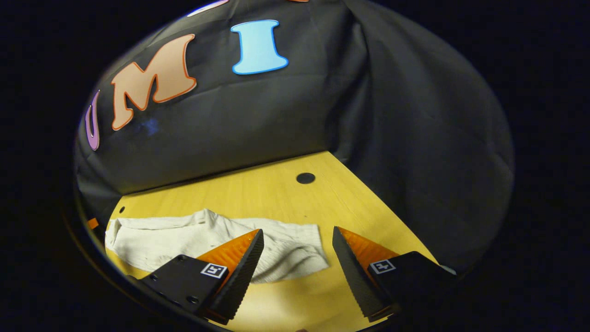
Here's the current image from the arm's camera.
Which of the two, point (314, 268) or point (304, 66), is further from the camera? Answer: point (304, 66)
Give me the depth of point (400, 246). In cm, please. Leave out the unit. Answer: 19.2
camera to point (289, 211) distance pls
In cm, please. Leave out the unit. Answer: 31.8
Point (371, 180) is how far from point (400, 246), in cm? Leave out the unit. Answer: 49.2
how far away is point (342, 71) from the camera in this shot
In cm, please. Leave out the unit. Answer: 38.8
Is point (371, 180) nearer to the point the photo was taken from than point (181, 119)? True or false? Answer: False.
